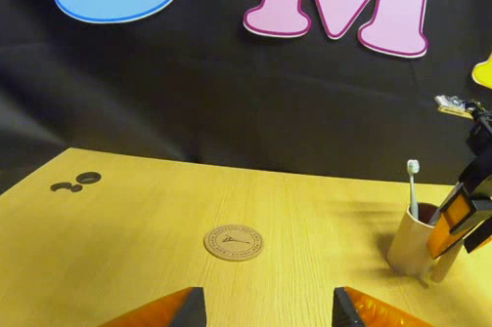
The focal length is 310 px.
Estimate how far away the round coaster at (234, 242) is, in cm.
48.0
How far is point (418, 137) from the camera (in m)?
0.657
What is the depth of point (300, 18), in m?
0.505
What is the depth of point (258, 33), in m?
0.516
